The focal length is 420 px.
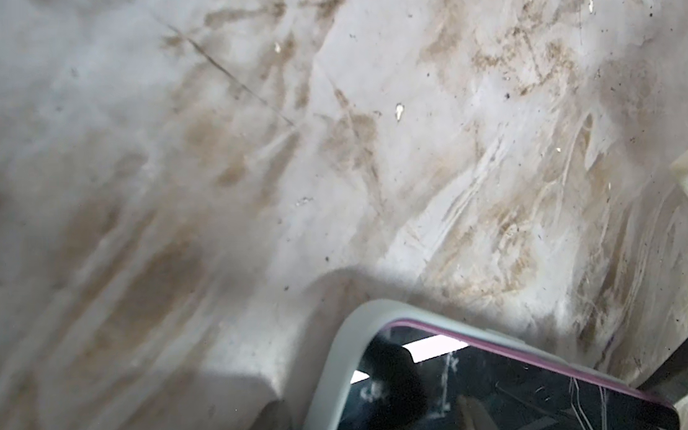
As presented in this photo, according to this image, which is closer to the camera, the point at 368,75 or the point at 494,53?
the point at 368,75

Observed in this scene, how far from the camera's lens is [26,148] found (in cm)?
7.5

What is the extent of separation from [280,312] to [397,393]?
3.4 centimetres

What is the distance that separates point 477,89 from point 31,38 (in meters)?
0.11

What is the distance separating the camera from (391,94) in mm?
112

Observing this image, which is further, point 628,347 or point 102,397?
point 628,347

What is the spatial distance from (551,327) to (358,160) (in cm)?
10.2

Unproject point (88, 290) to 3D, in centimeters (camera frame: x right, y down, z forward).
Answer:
(-4.6, 1.2, 8.1)

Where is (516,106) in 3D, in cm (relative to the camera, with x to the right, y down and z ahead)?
(6.0, -3.5, 13.8)

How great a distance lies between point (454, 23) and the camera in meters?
0.12

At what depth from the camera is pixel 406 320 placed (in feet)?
0.34

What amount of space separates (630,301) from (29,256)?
0.711 ft

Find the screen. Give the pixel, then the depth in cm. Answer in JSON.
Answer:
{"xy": [533, 418], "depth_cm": 12.5}

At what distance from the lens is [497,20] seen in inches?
5.16

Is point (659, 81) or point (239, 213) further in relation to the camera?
point (659, 81)

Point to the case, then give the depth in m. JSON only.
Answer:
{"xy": [339, 365], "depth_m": 0.100}

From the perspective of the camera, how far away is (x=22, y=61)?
0.07 meters

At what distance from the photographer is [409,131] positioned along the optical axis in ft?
0.38

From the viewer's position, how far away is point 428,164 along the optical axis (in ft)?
0.39
